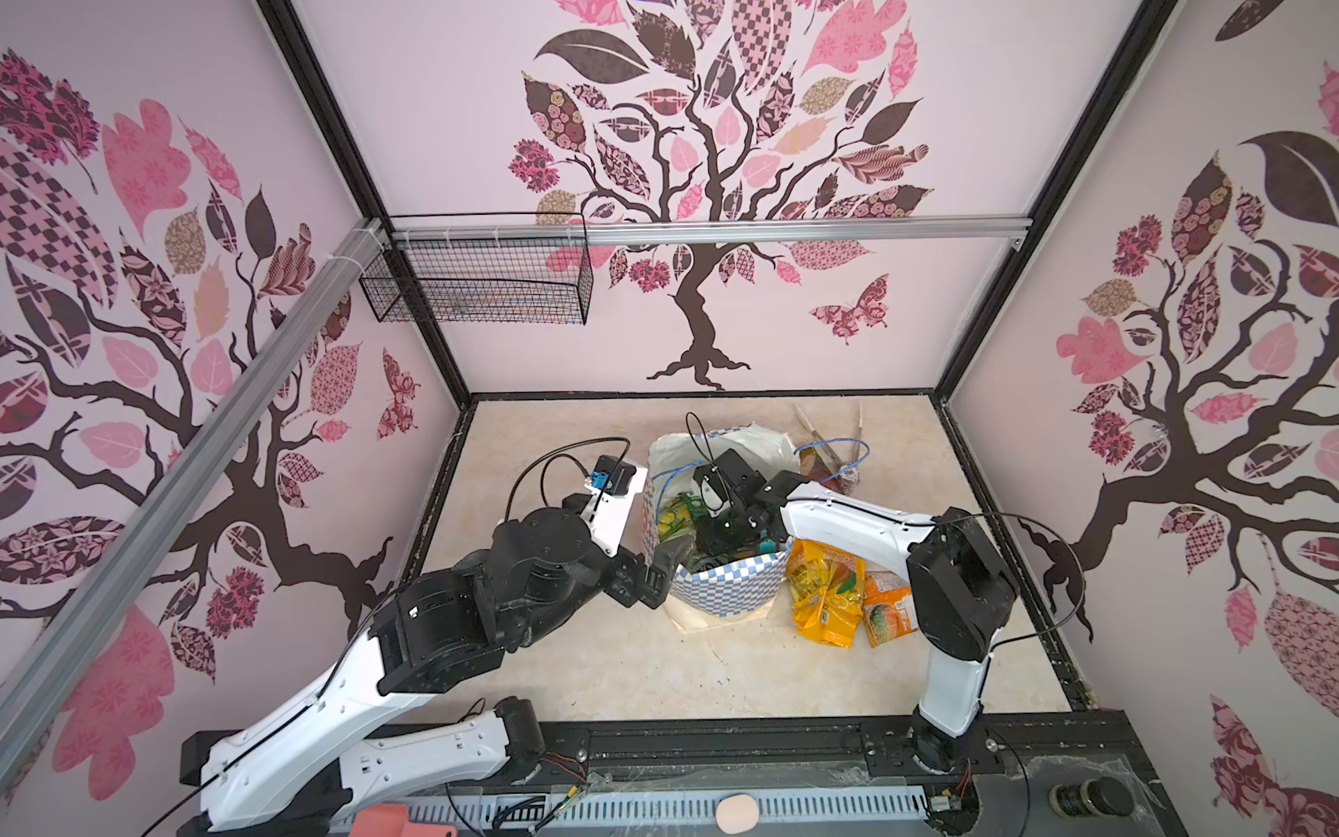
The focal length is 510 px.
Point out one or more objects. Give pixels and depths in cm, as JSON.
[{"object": "black wire mesh basket", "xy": [492, 264], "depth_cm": 95.7}, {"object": "black base rail", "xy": [996, 794], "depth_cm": 72.6}, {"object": "black round knob", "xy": [1106, 794], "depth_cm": 63.7}, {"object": "black metal frame post", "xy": [331, 111], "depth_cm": 76.8}]
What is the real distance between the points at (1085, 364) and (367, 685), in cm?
106.7
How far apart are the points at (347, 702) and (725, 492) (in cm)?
48.0
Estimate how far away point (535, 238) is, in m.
0.929
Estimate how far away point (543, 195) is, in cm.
90.8
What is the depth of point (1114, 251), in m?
0.784
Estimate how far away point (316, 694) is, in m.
0.391
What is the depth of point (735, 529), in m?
0.777
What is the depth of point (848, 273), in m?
1.046
